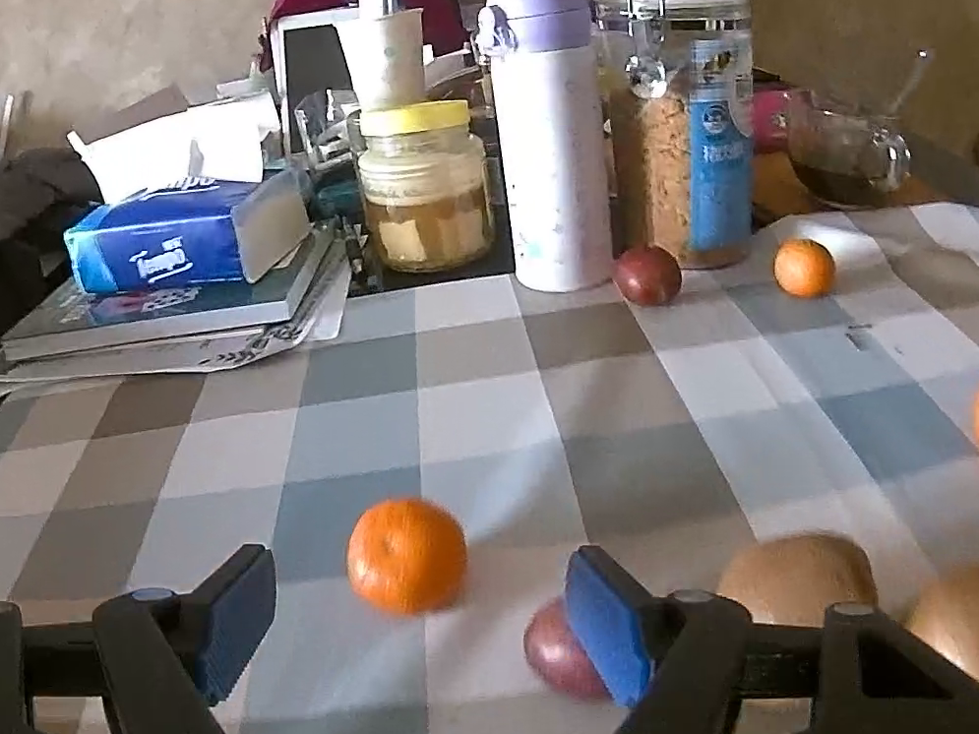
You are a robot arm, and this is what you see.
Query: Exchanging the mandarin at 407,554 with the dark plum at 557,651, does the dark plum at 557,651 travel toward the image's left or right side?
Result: Left
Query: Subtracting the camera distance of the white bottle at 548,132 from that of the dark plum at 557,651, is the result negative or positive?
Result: Negative
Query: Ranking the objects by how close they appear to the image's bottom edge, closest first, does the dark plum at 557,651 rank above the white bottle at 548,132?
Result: Yes
